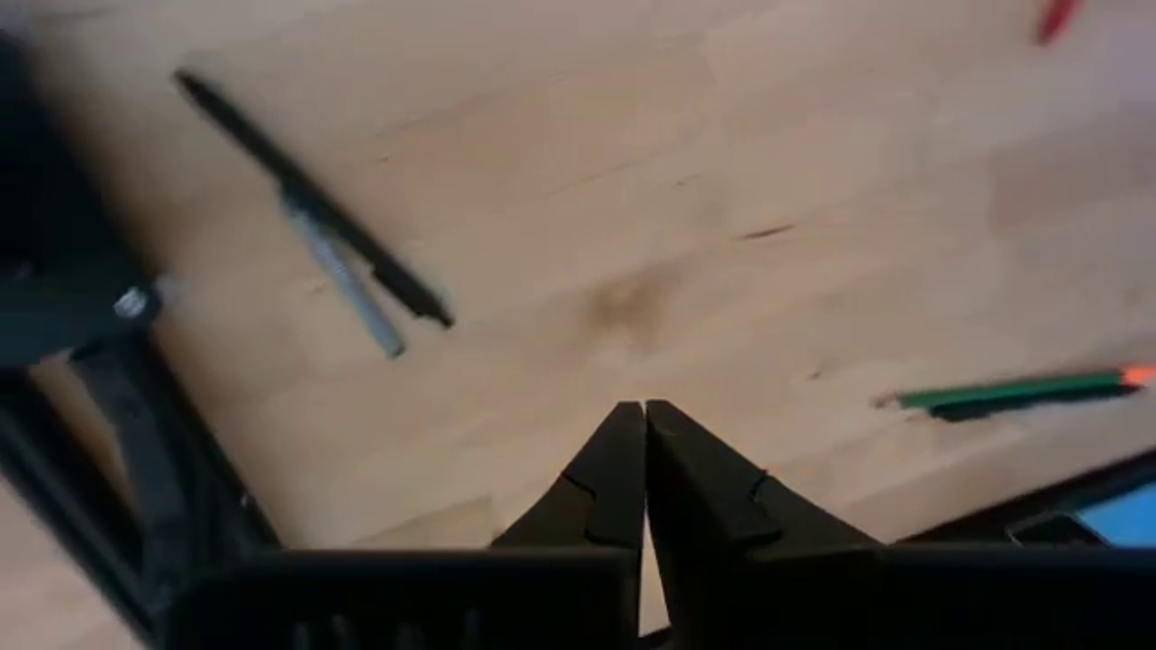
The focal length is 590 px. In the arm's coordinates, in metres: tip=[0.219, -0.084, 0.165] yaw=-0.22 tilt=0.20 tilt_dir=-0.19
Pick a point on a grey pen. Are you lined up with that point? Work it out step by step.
Grey pen: at (327, 253)
Going straight down, the gripper lands at: (531, 248)
Offset right in the picture ≈ -0.089 m
Offset up in the picture ≈ 0.001 m
Picture right, in the arm's axes = (cos(yaw), sin(yaw)) = (cos(-0.22), sin(-0.22)) = (0.976, -0.218)
Picture up, in the arm's axes = (-sin(yaw), cos(yaw)) = (0.218, 0.976)
Move = offset right · picture right + offset up · picture up = -0.089 · (0.976, -0.218) + 0.001 · (0.218, 0.976) = (-0.087, 0.020) m
New position = tip + move = (0.219, -0.084) + (-0.087, 0.020) = (0.132, -0.064) m
Length of the move = √((-0.087)² + 0.020²) = 0.089 m
Lined up (within 0.02 m)? 0.089 ≥ 0.02, so no
